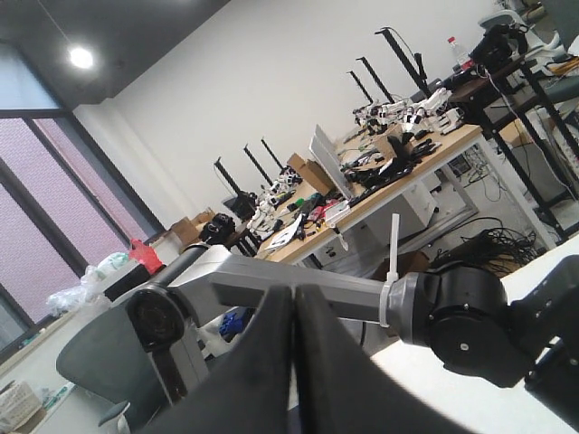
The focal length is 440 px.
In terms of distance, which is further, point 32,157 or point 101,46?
point 101,46

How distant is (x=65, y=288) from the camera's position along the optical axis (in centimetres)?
349.2

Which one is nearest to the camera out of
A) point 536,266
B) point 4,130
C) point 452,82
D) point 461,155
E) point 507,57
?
point 536,266

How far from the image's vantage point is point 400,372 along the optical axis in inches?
29.39

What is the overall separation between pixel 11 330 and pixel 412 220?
2.83 meters

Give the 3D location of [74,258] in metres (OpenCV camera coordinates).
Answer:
(-1.803, 0.511, 3.720)

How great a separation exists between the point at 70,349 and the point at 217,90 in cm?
359.8

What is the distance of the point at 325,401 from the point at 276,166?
5.15m

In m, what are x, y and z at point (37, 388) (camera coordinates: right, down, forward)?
(-1.315, 0.994, 2.317)

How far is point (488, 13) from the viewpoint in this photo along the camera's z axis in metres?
4.48

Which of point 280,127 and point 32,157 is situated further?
point 280,127

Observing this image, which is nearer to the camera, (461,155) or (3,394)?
(3,394)

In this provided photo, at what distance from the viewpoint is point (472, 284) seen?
32.7 cm

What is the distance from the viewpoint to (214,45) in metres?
5.13

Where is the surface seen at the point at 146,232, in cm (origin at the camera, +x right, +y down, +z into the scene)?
(-159.2, 39.5, 488.2)

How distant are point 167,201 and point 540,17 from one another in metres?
4.36

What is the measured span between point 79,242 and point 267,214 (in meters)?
2.10

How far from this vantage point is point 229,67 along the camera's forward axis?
5.14 metres

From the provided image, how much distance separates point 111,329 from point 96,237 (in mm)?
1897

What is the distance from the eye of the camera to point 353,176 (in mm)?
2355

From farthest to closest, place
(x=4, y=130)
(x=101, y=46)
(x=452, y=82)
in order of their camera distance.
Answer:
(x=101, y=46)
(x=4, y=130)
(x=452, y=82)

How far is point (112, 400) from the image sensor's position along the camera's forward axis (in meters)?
2.18

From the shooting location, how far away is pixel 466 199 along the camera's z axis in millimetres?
3109
